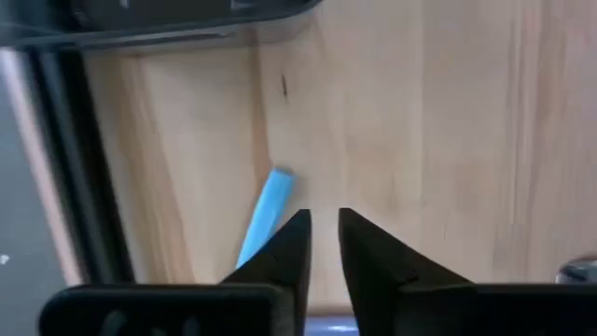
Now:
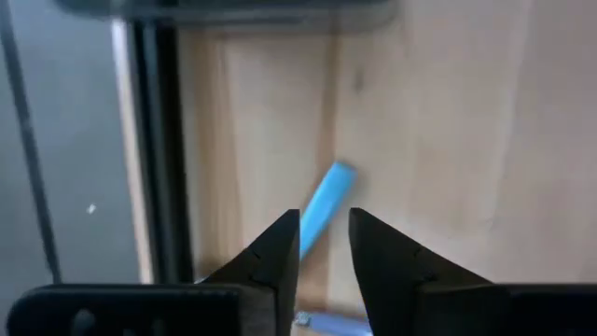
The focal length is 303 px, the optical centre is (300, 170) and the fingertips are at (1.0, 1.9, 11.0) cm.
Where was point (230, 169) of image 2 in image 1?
[166, 190]
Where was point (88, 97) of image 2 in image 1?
out of view
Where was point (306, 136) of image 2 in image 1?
[240, 148]
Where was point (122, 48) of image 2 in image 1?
[16, 76]
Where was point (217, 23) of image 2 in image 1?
[129, 43]
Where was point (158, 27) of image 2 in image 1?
[59, 52]
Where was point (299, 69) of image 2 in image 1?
[223, 82]
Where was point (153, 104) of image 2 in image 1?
[66, 134]
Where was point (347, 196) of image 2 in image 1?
[289, 200]
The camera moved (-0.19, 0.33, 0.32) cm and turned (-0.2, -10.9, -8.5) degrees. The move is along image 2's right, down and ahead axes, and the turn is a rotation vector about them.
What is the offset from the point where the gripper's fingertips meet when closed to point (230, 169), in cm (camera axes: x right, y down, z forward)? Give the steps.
Match in image 1: (166, 190)
Lens distortion: small
Corrected for the turn = (166, 190) rotated by (0.2, 10.9, 8.5) degrees = (229, 173)
Shift in y = 173 − 169 = 4 px, too small to triangulate
Depth ≈ 18.7 cm
Right of the camera = (x − centre x) × depth ÷ focal length = (230 − 300) × 18.7 ÷ 303 = -4.3 cm
Down from the camera = (y − centre y) × depth ÷ focal length = (169 − 170) × 18.7 ÷ 303 = -0.1 cm
Offset = (right, down, depth) − fingertips = (-4.3, -0.1, 18.7) − (1.0, 1.9, 11.0) = (-5.3, -2.0, 7.7) cm
Between the fingers? no
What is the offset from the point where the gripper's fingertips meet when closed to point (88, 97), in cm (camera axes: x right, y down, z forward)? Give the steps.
Match in image 1: out of view, so can't triangulate
Depth ≈ 21.0 cm
Right of the camera ≈ -14.9 cm
Down from the camera ≈ -5.1 cm
Offset = (right, down, depth) − fingertips = (-14.9, -5.1, 21.0) − (1.0, 1.9, 11.0) = (-15.9, -7.0, 10.0) cm
Between the fingers? no
